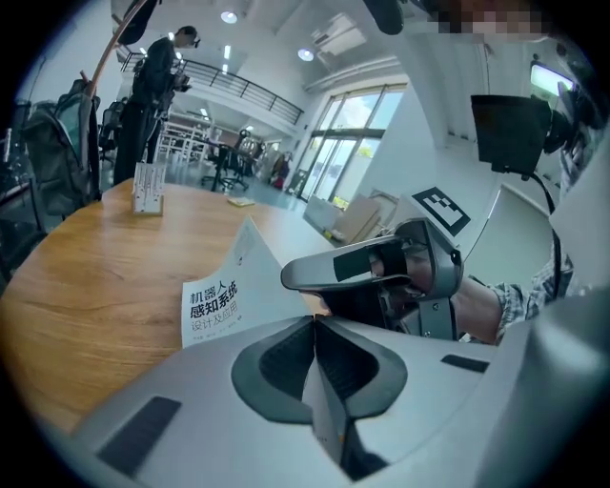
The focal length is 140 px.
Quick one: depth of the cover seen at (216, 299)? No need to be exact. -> 0.2 metres
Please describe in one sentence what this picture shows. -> The picture shows a fisheye view from a gripper holding a printed sheet with Chinese text at a wooden table, with a second hand-held device beside it and a person standing in the background of a bright, spacious room.
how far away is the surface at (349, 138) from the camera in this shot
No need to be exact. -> 3.4 metres
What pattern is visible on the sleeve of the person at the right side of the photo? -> The sleeve has a plaid pattern.
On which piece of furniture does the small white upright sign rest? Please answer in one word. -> Table
